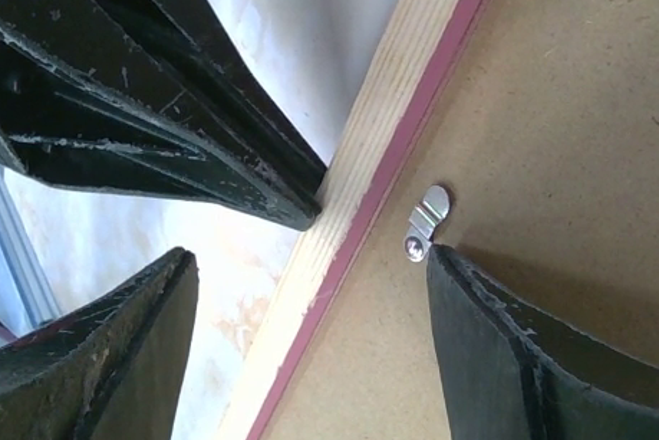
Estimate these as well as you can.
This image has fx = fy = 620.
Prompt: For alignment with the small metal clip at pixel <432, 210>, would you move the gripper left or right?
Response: right

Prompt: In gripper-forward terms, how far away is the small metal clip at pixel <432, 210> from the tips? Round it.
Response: 1cm

